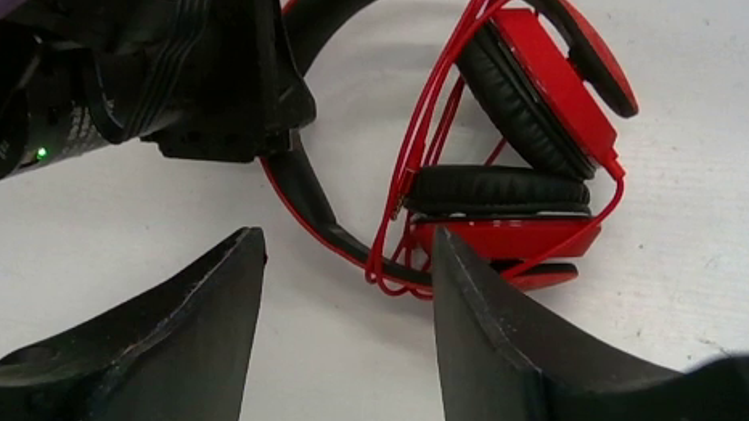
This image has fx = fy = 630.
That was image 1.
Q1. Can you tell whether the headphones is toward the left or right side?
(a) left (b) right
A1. b

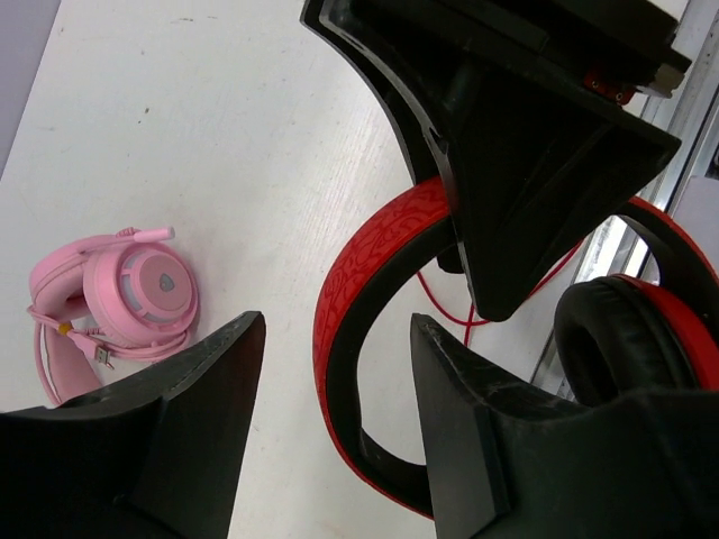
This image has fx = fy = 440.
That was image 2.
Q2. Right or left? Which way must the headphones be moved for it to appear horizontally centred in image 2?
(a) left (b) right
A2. b

